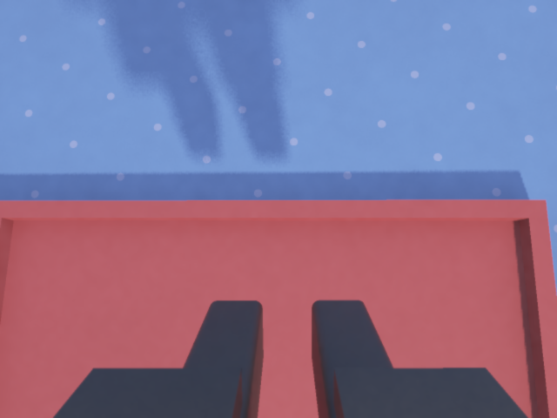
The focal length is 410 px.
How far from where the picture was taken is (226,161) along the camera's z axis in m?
0.174

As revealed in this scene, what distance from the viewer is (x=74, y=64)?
187 millimetres

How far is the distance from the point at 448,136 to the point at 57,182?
169 mm

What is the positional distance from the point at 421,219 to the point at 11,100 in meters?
0.187

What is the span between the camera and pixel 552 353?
14.4 cm

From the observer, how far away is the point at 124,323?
0.161 m

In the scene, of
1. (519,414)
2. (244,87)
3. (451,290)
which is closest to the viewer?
(519,414)

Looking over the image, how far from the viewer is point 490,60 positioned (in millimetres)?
176

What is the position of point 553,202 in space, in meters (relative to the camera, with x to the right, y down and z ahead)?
(0.111, -0.003, 0.163)

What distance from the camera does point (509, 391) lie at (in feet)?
0.488

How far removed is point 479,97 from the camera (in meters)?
0.173

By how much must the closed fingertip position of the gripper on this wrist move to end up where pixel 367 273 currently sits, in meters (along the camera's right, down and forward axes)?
(0.033, -0.007, 0.051)

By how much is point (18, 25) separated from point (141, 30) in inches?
2.36

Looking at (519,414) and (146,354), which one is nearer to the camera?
(519,414)

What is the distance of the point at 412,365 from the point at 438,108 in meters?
0.105

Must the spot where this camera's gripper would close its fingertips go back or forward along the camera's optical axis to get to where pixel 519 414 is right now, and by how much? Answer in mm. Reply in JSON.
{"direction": "back", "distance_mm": 55}

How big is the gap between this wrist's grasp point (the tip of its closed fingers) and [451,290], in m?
0.080

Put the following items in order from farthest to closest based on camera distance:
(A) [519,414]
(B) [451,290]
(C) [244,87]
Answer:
(C) [244,87] > (B) [451,290] > (A) [519,414]

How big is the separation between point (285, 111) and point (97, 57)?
9.1 centimetres

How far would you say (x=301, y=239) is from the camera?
163 millimetres

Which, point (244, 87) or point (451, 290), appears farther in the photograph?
point (244, 87)

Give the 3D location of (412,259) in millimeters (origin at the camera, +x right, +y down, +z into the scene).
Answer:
(53, 20, 159)

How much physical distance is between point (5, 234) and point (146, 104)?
0.262 feet

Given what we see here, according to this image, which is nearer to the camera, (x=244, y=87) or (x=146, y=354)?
(x=146, y=354)

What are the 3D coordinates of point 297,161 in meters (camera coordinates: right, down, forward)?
(0.008, -0.020, 0.172)

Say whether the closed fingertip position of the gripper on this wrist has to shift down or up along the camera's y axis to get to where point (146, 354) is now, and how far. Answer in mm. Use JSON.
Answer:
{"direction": "down", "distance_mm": 25}

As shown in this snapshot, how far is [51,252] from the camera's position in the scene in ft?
0.552
